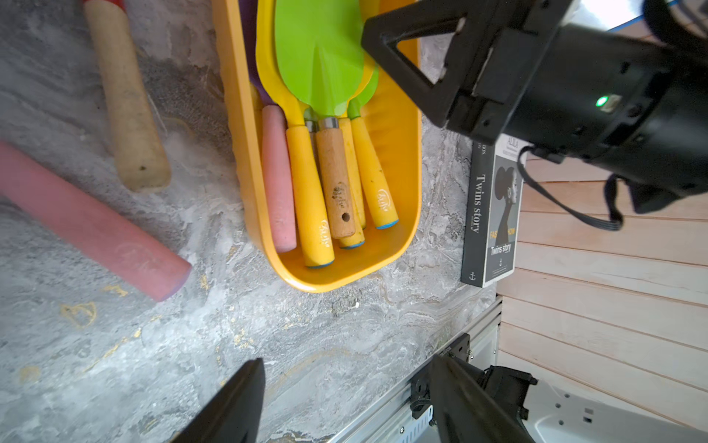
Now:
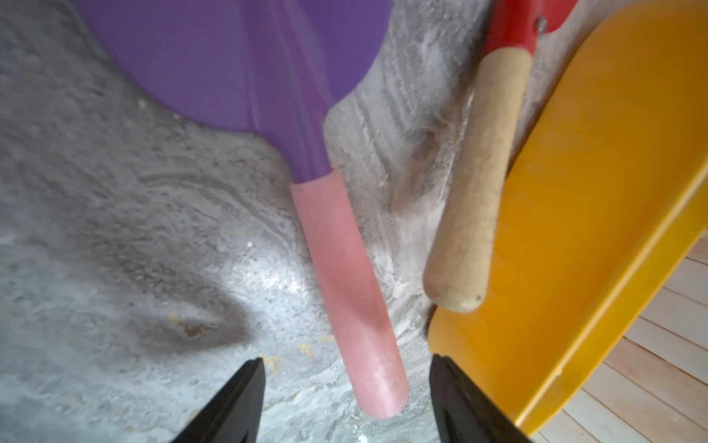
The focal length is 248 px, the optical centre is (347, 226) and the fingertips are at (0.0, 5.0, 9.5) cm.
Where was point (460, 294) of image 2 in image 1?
[125, 171]
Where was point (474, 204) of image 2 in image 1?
[112, 112]
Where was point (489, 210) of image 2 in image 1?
[123, 109]
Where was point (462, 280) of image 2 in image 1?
[123, 162]
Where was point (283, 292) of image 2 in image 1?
[44, 247]
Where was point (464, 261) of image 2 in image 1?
[121, 150]
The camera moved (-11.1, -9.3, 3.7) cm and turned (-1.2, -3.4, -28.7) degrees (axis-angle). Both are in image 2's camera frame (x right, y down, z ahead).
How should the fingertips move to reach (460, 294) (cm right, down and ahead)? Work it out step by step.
In image 1: (125, 171)
Lens distortion: small
Corrected for the turn = (125, 171) rotated by (1.2, 3.4, 28.7) degrees = (200, 75)
Disparity in x = 200 − 460 = -260 px
Pixels from centre = 200 − 347 = -147 px
Depth = (focal length × move right − pixels from centre × move ahead) ÷ disparity = (248 × (-11.1) − (-147) × 3.7) ÷ (-260) = (-2752.8 − (-543.9)) ÷ (-260) = -2208.9 ÷ (-260) = 8.5 cm
Right of the camera = (x − centre x) × depth ÷ focal length = (460 − 347) × 8.5 ÷ 248 = 3.9 cm
Down from the camera = (y − centre y) × depth ÷ focal length = (294 − 226) × 8.5 ÷ 248 = 2.3 cm
From the fingertips = (right, down, depth) − fingertips = (3.9, 2.3, 8.5) − (0.0, 5.0, 9.5) = (3.9, -2.7, -1.0) cm
Between the fingers? no
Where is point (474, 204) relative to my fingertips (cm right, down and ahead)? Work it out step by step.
In image 1: (112, 112)
Lens distortion: small
Corrected for the turn = (112, 112) rotated by (1.2, 3.4, 28.7) degrees = (215, 18)
Disparity in x = 215 − 474 = -259 px
Pixels from centre = 215 − 347 = -132 px
Depth = (focal length × move right − pixels from centre × move ahead) ÷ disparity = (248 × (-11.1) − (-132) × 3.7) ÷ (-259) = (-2752.8 − (-488.4)) ÷ (-259) = -2264.4 ÷ (-259) = 8.7 cm
Right of the camera = (x − centre x) × depth ÷ focal length = (474 − 347) × 8.7 ÷ 248 = 4.5 cm
Down from the camera = (y − centre y) × depth ÷ focal length = (204 − 226) × 8.7 ÷ 248 = -0.8 cm
From the fingertips = (right, down, depth) − fingertips = (4.5, -0.8, 8.7) − (0.0, 5.0, 9.5) = (4.5, -5.8, -0.8) cm
Between the fingers? no
